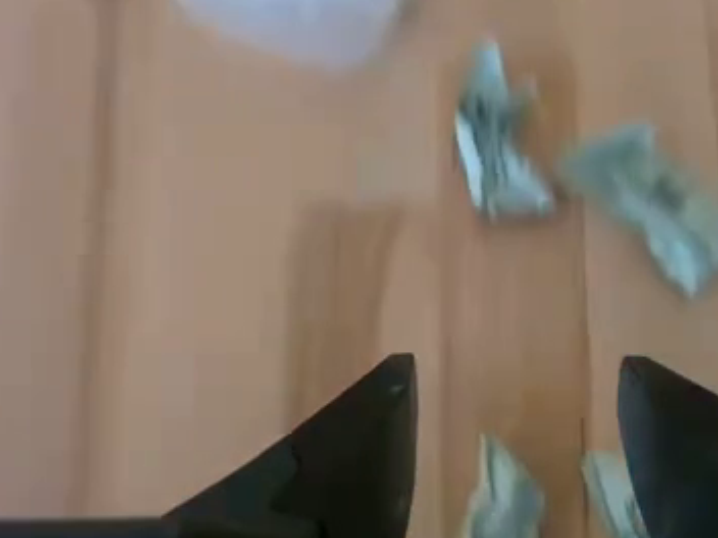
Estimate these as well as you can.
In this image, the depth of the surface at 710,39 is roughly 196 millimeters.
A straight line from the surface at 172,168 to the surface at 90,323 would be 50 millimeters long.
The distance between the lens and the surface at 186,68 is 211 millimeters.
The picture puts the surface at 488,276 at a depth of 189 millimeters.
